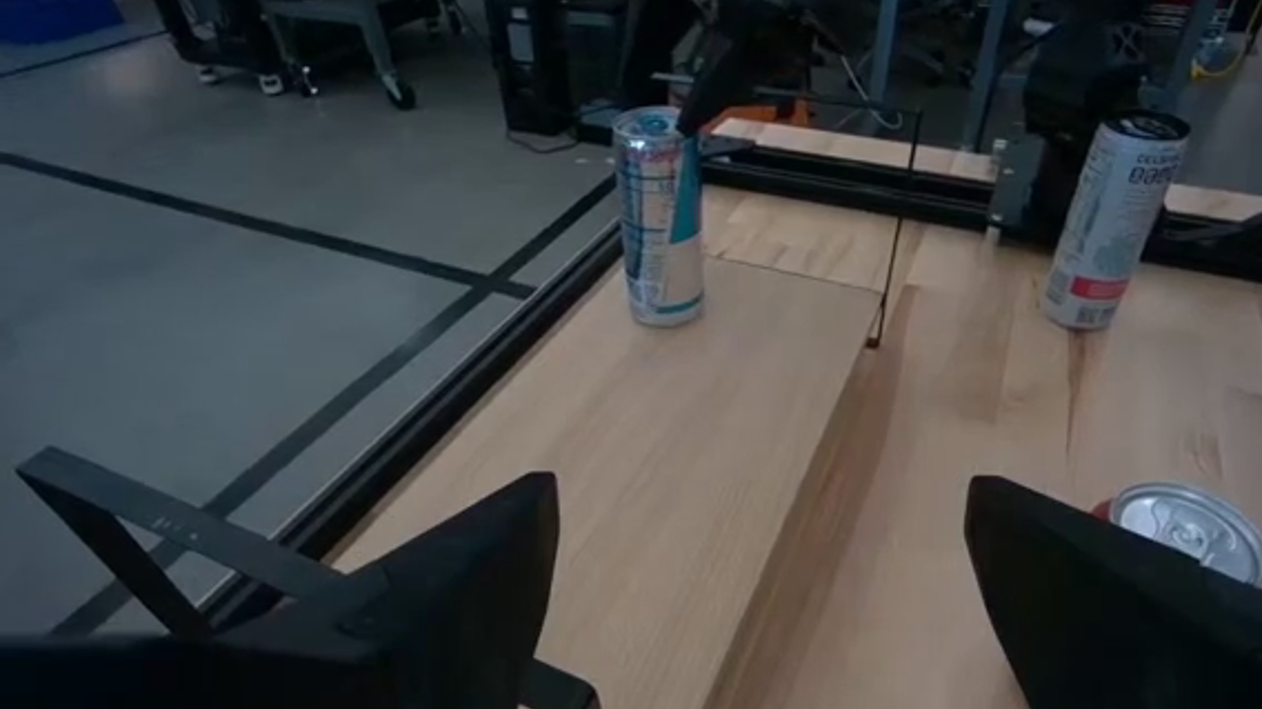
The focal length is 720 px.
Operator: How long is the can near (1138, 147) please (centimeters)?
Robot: around 16.1 cm
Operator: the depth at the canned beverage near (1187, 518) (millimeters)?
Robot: Estimated at 272 mm.
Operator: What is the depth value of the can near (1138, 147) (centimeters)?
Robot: The depth is 47.1 cm.
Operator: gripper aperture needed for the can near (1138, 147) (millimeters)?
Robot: Roughly 56 mm.
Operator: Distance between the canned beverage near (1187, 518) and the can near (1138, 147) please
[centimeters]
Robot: The distance is about 30.6 cm.
